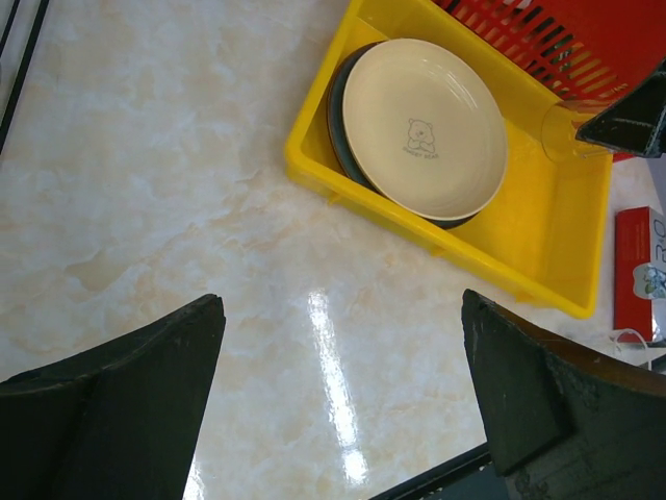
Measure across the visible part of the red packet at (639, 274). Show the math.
Physical size ≈ 17.2 cm
Edges: (639, 208), (639, 333)
Size in the image = 333 - 208 = 125 px
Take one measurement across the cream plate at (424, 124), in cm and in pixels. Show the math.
Physical size ≈ 19.8 cm
Edges: (358, 62), (492, 197)
Size in the image = √((492 - 358)² + (197 - 62)²) = 190 px
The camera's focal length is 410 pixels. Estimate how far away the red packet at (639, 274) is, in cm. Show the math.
Depth = focal length × physical size / size in the image = 410 × 17.2 / 125 = 56.4 cm
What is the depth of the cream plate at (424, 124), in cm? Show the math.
Depth = focal length × physical size / size in the image = 410 × 19.8 / 190 = 42.7 cm
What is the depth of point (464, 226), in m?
0.464
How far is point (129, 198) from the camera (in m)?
0.330
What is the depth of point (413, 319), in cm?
41.7
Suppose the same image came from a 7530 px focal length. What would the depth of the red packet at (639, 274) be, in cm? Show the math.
Depth = focal length × physical size / size in the image = 7530 × 17.2 / 125 = 1036.1 cm
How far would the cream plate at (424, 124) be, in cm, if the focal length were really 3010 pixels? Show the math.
Depth = focal length × physical size / size in the image = 3010 × 19.8 / 190 = 313.7 cm
